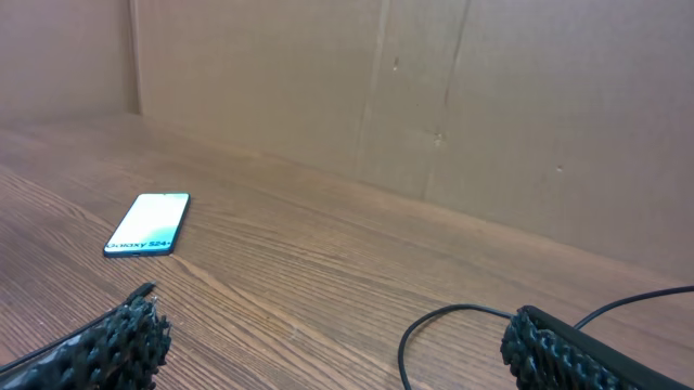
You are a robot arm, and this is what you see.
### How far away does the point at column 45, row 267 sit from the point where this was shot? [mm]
381 mm

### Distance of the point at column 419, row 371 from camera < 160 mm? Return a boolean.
False

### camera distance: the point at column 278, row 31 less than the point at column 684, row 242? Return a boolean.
False

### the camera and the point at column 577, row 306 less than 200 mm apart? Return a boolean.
False

